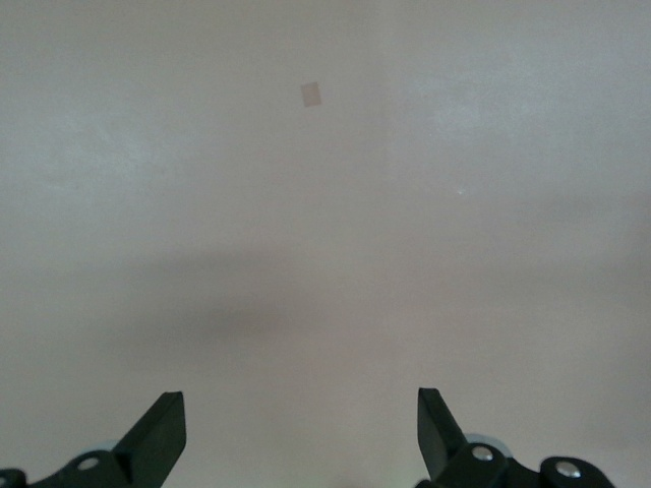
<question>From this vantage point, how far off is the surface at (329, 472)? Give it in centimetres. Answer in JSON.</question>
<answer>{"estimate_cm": 64.7}</answer>
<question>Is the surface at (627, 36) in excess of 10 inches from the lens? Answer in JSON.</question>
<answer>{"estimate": true}</answer>
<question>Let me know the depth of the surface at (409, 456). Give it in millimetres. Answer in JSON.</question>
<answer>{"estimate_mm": 636}</answer>
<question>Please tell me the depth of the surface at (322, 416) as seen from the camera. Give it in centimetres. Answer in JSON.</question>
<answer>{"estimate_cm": 62.6}</answer>
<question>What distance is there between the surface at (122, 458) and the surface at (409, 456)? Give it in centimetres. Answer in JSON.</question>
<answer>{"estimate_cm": 62.2}</answer>
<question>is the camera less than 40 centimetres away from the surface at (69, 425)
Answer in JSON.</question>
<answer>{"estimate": false}</answer>
